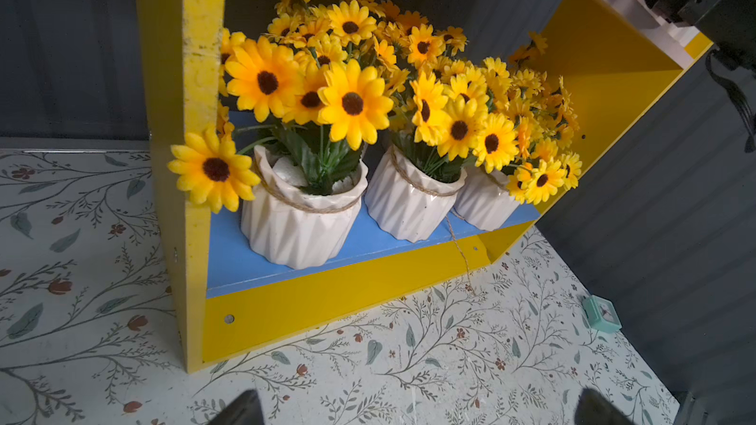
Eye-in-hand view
left/right shift for the sunflower pot at pixel 295,226 ... Left by 9 cm.
fingers to the sunflower pot at pixel 295,226 forward along the gripper's pointing direction ... 15 cm.
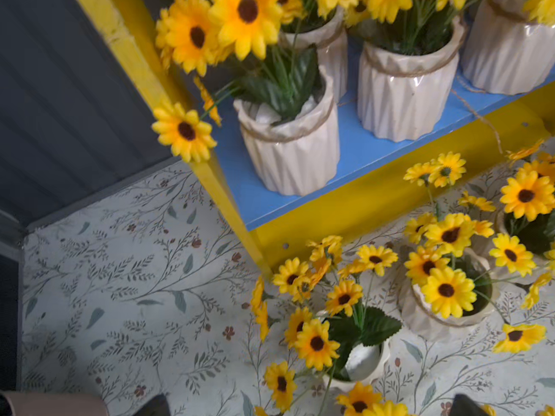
left/right shift for the white sunflower pot at pixel 405,85 ... Right by 9 cm.
fingers to the white sunflower pot at pixel 405,85 forward along the gripper's pointing direction ... 22 cm.
